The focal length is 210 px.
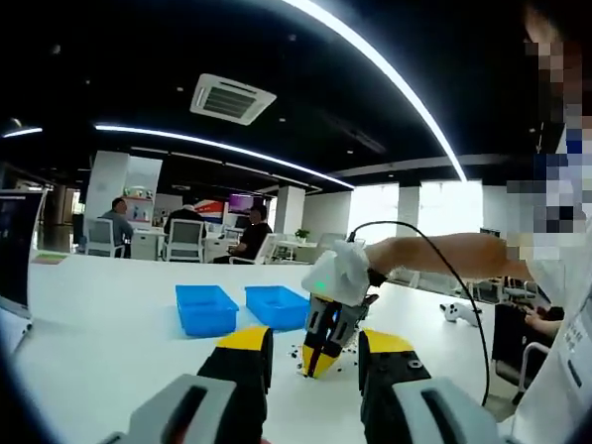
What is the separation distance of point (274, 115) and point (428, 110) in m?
2.040

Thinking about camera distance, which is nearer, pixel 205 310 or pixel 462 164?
pixel 205 310

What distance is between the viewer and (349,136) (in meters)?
3.092

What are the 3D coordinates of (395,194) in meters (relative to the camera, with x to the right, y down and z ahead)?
(2.194, -0.631, 4.281)

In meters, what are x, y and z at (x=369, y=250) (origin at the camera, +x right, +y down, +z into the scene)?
(0.113, 0.043, 0.309)

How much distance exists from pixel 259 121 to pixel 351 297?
3.159m

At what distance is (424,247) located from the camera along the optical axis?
28.3cm

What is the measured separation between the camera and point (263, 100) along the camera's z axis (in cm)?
212.0

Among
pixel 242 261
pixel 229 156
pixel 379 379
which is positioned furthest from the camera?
pixel 229 156

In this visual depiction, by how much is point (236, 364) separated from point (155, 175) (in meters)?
4.140

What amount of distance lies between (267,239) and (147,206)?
2453 mm

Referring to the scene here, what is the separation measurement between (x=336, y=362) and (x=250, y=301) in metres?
0.276

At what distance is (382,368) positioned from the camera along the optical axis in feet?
0.206

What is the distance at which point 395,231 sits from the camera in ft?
13.502

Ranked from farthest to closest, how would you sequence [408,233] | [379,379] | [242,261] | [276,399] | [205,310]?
[408,233], [242,261], [205,310], [276,399], [379,379]

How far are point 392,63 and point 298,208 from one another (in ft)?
13.329

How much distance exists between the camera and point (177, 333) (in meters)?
0.315

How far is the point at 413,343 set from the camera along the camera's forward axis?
34.9 cm

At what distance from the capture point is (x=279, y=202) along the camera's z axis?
16.740 feet

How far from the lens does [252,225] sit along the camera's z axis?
8.020 feet

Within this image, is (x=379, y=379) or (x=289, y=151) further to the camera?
(x=289, y=151)

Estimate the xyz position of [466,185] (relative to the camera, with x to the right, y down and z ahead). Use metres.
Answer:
(3.303, -0.774, 3.060)
